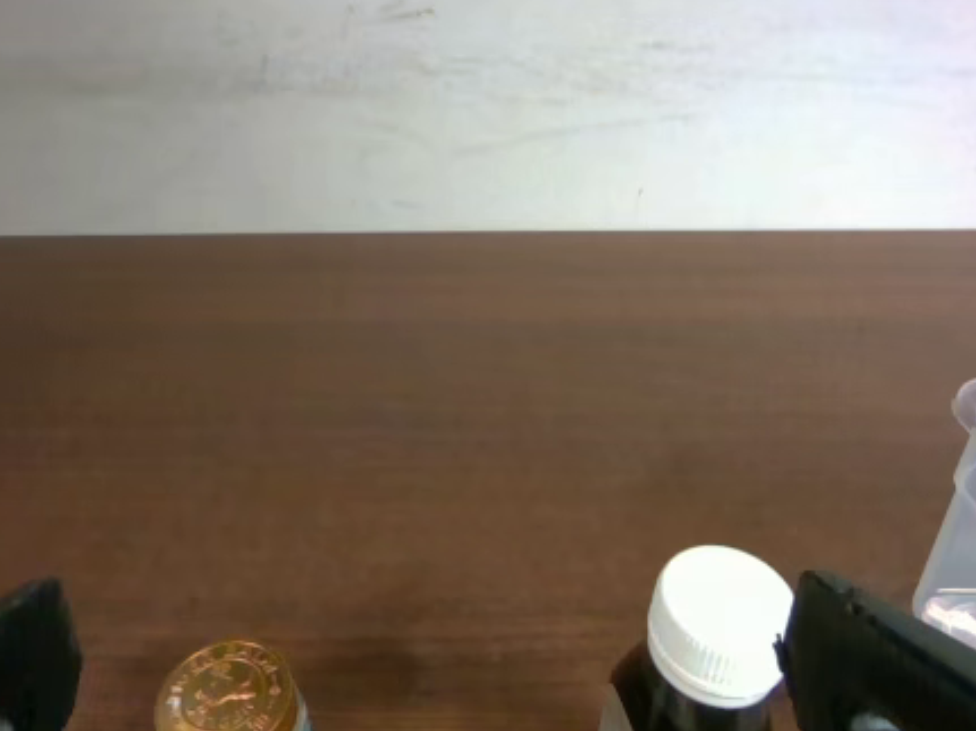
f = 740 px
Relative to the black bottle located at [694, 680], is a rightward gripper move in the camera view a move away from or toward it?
Toward.
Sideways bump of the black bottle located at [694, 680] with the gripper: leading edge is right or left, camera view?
Right.
